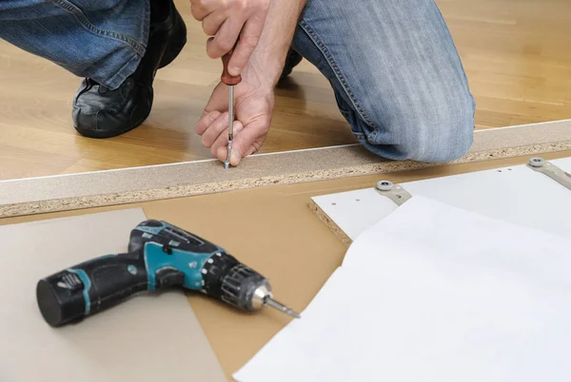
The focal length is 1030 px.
**Question:** What's the range from the camera to the cordless drill?
(A) 1.86 m
(B) 0.74 m
(C) 1.18 m
**Answer:** C

**Question:** How far away from the viewer does the screwdriver sit?
(A) 2.45 m
(B) 1.41 m
**Answer:** B

**Question:** Distance, the drill handle grip near (90, 287) to the cordless drill near (152, 273)?
(A) 0.12 m
(B) 0.08 m
(C) 0.05 m
(D) 0.20 m
**Answer:** B

